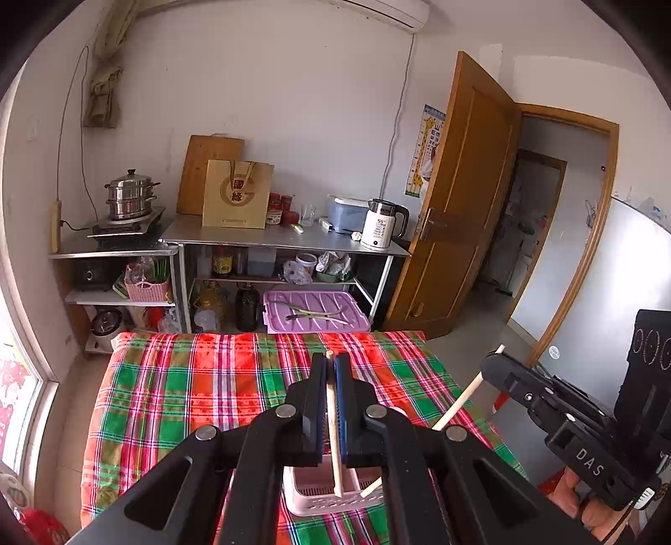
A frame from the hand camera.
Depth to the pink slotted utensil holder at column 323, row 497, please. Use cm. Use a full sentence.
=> Looking through the camera, the pink slotted utensil holder at column 323, row 497 is about 21.1 cm away.
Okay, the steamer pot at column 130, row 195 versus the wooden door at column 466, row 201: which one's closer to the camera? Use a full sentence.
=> In the comparison between the steamer pot at column 130, row 195 and the wooden door at column 466, row 201, the closer to the camera is the steamer pot.
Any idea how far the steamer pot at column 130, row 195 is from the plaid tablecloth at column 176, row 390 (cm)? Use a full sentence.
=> The distance from the steamer pot at column 130, row 195 to the plaid tablecloth at column 176, row 390 is 97.6 cm.
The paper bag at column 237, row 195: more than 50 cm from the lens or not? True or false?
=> true
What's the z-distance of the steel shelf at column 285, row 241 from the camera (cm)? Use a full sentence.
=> The camera is separated from the steel shelf at column 285, row 241 by 111.8 cm.
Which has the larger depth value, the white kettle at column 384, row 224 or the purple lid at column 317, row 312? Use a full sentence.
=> Given the white kettle at column 384, row 224 and the purple lid at column 317, row 312, the farther one from the lens is the purple lid.
